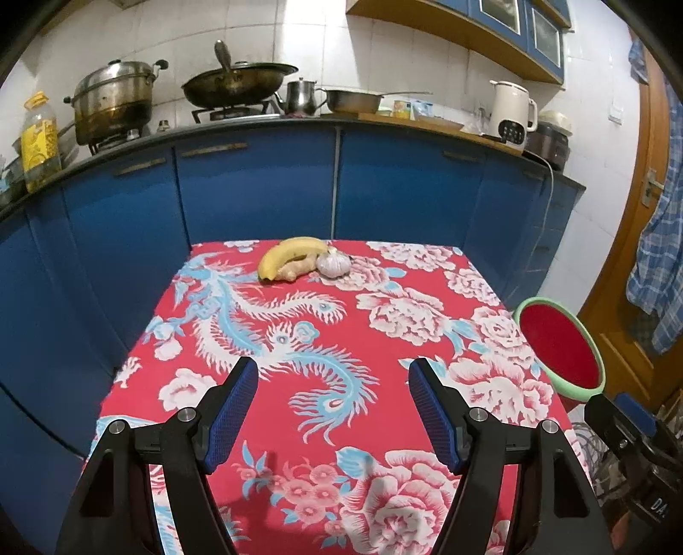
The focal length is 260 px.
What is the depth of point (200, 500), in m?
0.04
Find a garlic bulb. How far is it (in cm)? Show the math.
Position in the image: (333, 264)
Opposite edges: (319, 255), (347, 273)
Size in pixels = √((347 - 319)² + (273 - 255)²) = 33 px
Real size ≈ 5.3 cm
Depth = focal length · real size / size in pixels = 260 · 5.3 / 33 = 41.8 cm
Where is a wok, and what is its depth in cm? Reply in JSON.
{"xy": [238, 83], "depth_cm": 49.2}
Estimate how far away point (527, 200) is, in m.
0.78
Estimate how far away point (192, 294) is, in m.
0.37
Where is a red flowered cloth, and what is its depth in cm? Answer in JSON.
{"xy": [383, 341], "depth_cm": 32.0}
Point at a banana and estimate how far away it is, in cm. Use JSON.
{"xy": [290, 253], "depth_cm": 44.1}
